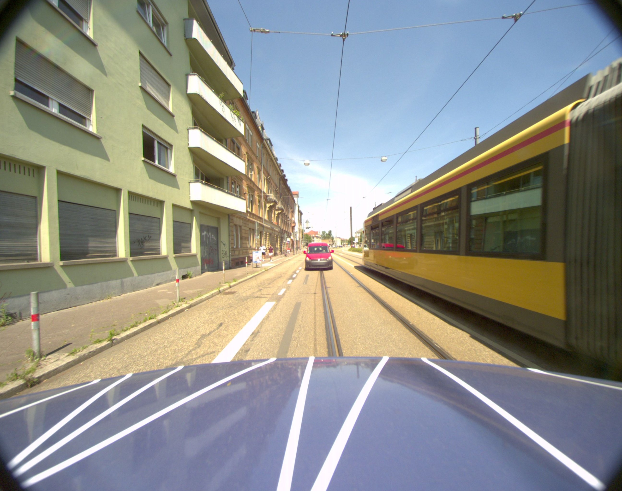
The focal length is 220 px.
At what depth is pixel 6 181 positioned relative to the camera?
4720 millimetres

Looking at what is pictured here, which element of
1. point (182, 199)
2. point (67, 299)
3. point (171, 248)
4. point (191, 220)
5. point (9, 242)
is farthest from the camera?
point (191, 220)

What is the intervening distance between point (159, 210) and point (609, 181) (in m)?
11.8

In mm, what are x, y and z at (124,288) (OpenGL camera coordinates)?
(-6280, -1337, -7305)

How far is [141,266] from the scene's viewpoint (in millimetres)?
8048

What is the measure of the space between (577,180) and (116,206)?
466 inches

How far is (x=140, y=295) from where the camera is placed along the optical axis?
25.9 feet

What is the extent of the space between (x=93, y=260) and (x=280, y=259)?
793 inches

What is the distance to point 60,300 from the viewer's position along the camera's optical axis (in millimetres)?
5488

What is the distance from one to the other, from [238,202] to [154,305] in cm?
943

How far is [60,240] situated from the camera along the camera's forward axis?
226 inches

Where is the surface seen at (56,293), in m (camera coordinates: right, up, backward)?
(-6.35, -1.13, -5.43)

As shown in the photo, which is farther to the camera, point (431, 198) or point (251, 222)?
point (251, 222)

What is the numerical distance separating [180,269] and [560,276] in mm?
11980

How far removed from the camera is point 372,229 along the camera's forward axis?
39.8 ft

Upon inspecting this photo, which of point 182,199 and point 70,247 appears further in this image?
point 182,199

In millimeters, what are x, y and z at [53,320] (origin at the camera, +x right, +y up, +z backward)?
(-6225, -1737, -5251)

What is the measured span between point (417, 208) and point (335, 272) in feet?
25.5

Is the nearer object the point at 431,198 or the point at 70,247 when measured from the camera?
the point at 431,198

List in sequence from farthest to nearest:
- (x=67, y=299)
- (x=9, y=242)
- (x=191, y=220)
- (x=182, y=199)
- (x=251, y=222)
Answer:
1. (x=251, y=222)
2. (x=191, y=220)
3. (x=182, y=199)
4. (x=67, y=299)
5. (x=9, y=242)

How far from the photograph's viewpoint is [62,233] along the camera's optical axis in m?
5.78

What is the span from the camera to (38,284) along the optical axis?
16.6 ft

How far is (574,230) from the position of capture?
2.50 m
